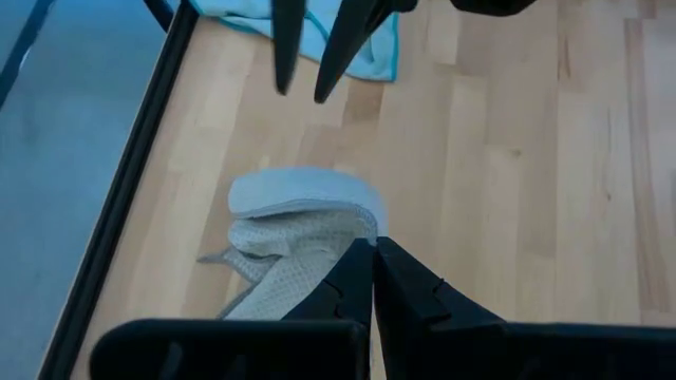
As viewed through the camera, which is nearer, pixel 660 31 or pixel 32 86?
pixel 660 31

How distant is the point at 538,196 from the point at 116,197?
1.687ft

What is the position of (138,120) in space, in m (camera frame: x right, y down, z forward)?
(-0.264, -0.095, 0.444)

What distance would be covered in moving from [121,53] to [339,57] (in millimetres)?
1838

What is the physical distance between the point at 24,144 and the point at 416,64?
173.6 cm

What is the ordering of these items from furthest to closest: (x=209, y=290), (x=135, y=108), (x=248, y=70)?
(x=135, y=108) → (x=248, y=70) → (x=209, y=290)

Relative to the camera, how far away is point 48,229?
1335 millimetres

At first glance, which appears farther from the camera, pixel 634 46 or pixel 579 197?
pixel 634 46

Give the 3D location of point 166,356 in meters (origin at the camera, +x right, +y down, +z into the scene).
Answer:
(-0.018, 0.017, 0.035)

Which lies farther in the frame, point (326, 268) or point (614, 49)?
point (614, 49)

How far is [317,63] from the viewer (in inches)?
18.65

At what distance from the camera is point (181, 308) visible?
0.387 meters

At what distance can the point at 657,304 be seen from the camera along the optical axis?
0.382 metres

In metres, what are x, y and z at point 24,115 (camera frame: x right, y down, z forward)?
(-1.375, -0.340, 1.472)

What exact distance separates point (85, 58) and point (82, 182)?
0.604m

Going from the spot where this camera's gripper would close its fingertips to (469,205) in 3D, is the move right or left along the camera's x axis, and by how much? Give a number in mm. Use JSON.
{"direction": "right", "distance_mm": 146}

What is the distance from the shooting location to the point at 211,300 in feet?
1.277

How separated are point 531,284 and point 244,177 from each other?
36.1 centimetres

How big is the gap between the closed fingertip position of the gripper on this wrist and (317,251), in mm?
295

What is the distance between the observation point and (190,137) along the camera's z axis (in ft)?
1.459

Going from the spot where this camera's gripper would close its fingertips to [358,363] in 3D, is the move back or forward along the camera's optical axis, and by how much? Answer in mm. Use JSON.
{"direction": "back", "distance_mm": 73}

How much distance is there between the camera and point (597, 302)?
383mm

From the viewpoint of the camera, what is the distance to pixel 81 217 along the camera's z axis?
1347 millimetres

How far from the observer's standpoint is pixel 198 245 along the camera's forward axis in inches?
15.98

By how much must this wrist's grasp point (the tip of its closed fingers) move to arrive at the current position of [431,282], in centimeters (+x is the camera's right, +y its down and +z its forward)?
(0.9, 0.0, -3.6)

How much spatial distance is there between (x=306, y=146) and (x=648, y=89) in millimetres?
467

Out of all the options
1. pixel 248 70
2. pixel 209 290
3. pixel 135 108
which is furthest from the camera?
pixel 135 108
